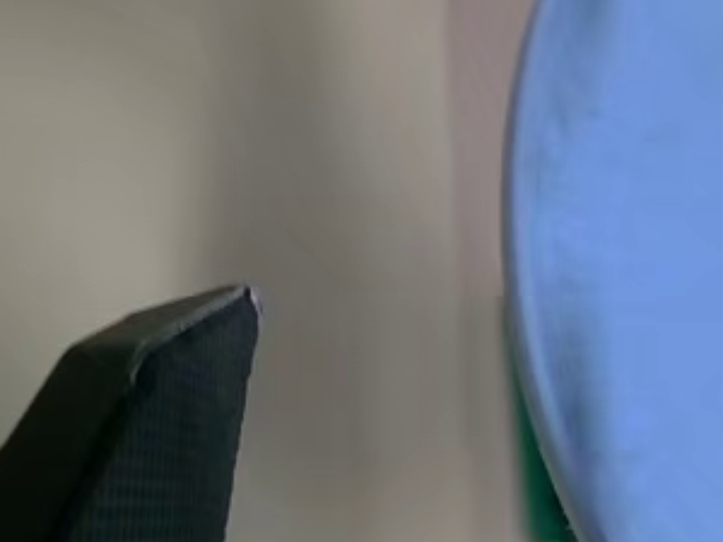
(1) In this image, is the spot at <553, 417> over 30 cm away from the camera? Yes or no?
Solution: No
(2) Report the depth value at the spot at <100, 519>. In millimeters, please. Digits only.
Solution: 67
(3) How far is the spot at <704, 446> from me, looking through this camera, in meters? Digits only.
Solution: 0.145
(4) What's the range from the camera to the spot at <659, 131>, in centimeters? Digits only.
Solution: 15.5
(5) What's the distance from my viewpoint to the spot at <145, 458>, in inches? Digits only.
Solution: 2.9
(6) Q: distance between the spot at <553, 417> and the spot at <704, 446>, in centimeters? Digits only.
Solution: 2.8
